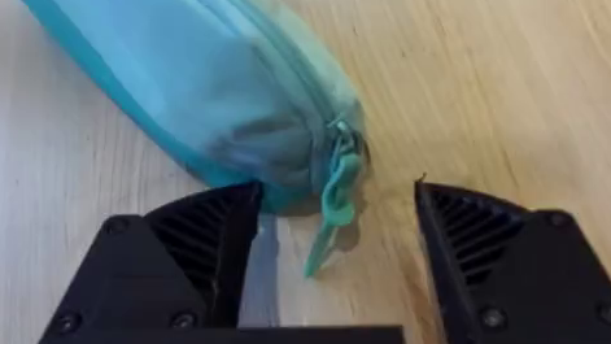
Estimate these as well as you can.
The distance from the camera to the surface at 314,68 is 19cm.
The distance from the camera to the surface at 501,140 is 23cm.
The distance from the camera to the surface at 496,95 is 24cm.
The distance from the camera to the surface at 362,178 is 23cm.
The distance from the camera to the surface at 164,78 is 20cm.
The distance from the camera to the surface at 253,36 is 19cm.
